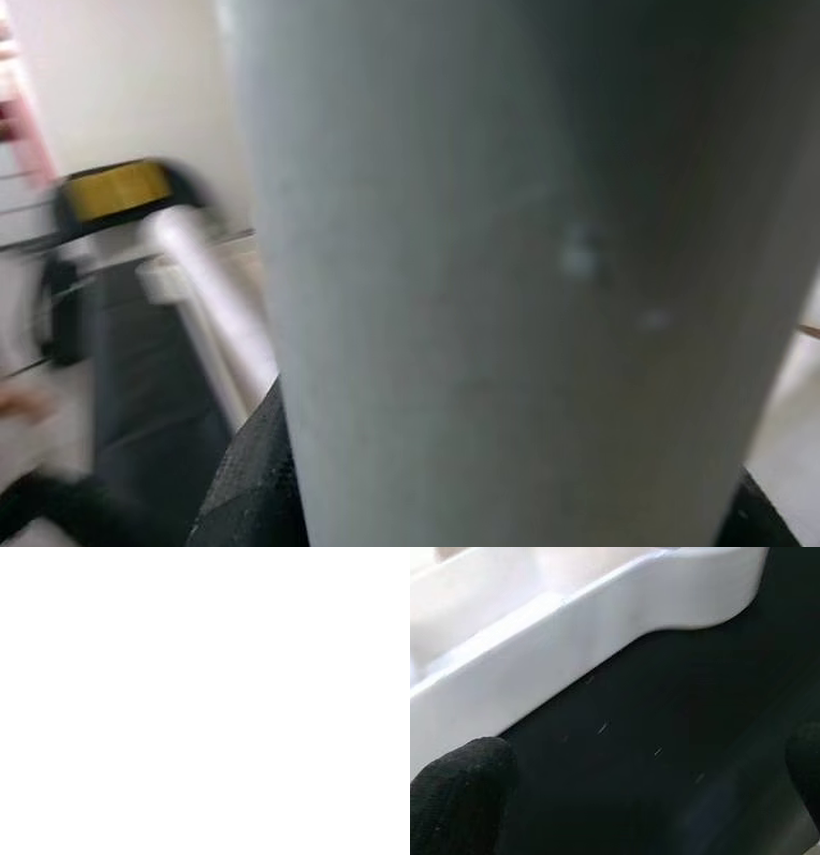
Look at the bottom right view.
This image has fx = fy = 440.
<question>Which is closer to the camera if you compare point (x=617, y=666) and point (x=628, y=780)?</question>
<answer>point (x=628, y=780)</answer>
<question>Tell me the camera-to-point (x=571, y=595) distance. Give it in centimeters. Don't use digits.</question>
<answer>fourteen centimetres</answer>
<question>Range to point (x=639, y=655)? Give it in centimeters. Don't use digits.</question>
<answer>seventeen centimetres</answer>
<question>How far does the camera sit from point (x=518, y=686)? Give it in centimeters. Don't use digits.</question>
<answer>fourteen centimetres</answer>
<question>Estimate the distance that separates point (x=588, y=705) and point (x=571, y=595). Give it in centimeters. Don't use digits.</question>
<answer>four centimetres</answer>
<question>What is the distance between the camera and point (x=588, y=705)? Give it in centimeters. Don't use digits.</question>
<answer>fifteen centimetres</answer>
